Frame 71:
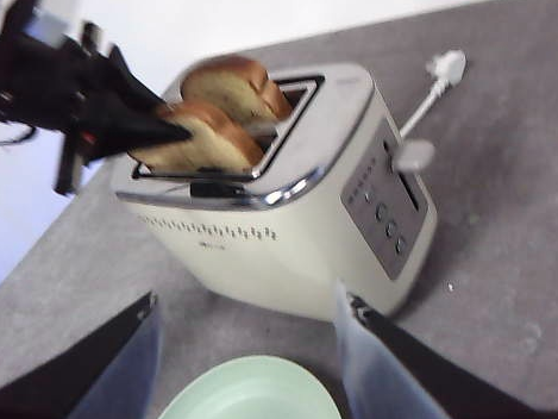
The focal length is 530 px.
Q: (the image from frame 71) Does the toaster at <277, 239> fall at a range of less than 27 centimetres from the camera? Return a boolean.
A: False
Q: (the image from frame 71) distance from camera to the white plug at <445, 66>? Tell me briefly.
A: 63.6 centimetres from the camera.
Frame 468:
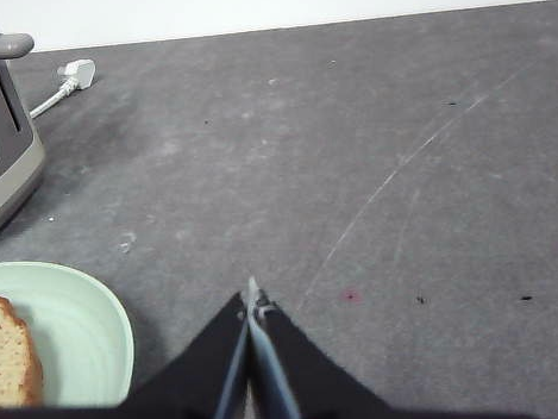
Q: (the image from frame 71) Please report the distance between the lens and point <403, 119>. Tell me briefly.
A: Estimated at 64.8 centimetres.
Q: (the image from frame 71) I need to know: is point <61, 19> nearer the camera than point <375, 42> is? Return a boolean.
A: True
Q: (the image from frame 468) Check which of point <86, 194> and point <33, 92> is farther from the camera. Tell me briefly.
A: I'd go with point <33, 92>.
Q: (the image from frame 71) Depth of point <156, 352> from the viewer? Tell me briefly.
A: That's 11.9 centimetres.
